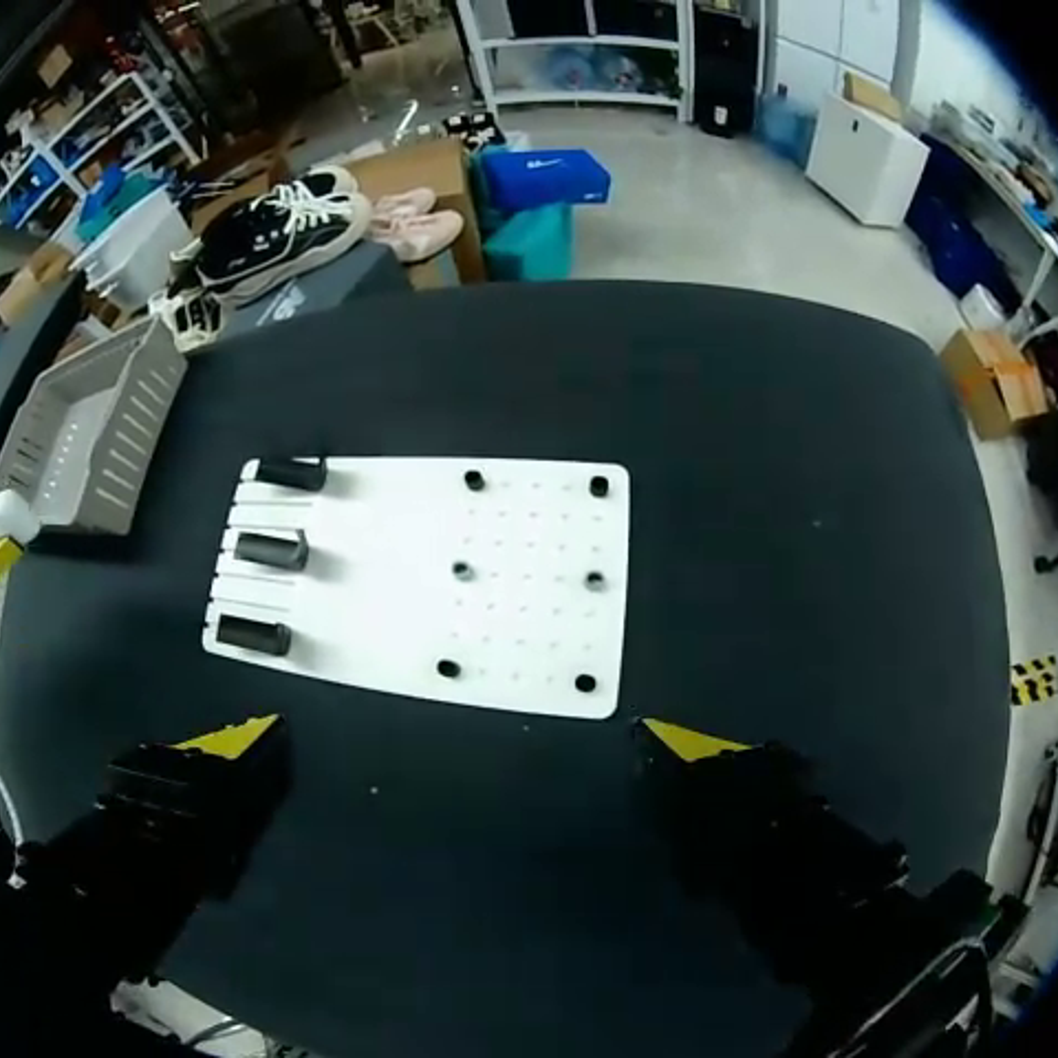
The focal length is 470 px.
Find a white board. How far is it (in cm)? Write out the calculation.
Position in the image: (380, 607)
Edge pixels: (408, 695), (429, 458)
Apparent span = sqrt((429 - 408)^2 + (695 - 458)^2) = 238 px
Physical span ≈ 15.9 cm
Distance from the camera = focal length * physical span / apparent span = 470 * 15.9 / 238 = 31.4 cm
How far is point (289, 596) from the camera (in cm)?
31.2
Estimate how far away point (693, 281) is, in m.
1.224
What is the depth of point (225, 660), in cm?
31.7
